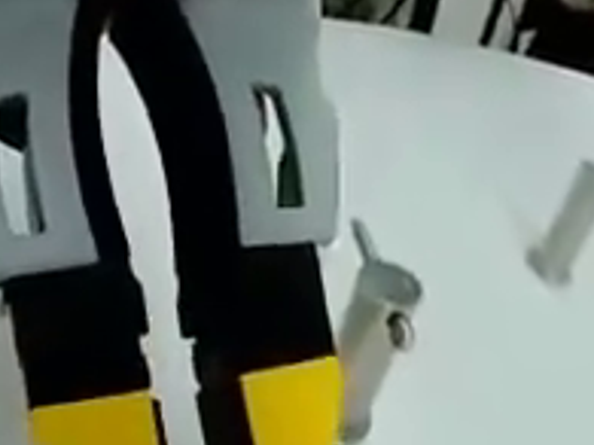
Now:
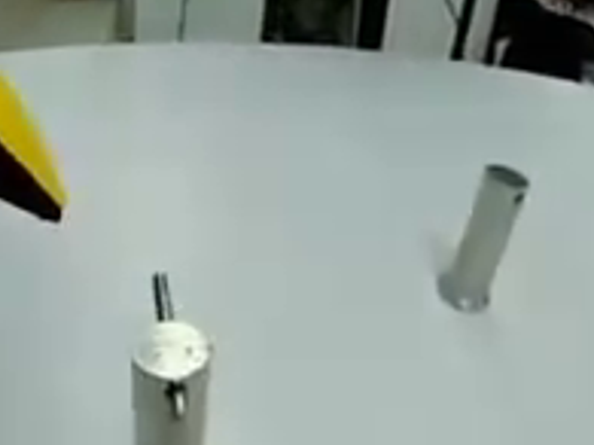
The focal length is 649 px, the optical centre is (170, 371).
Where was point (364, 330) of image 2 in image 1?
[473, 292]
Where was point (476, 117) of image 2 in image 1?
[541, 110]
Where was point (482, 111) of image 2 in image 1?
[546, 105]
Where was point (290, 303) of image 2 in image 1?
[410, 262]
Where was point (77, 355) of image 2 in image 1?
hidden
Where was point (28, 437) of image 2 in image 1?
hidden
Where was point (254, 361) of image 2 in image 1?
hidden
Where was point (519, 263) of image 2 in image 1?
[589, 247]
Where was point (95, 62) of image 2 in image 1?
hidden
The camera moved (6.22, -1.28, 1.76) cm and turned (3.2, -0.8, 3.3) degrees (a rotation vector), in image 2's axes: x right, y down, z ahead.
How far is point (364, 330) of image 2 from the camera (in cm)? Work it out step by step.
Match in image 1: (473, 292)
Lens distortion: too large to triangulate
Depth by eye ≈ 25.6 cm
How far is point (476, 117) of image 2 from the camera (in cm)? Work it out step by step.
Match in image 1: (541, 110)
Lens distortion: too large to triangulate
Depth by eye ≈ 42.4 cm
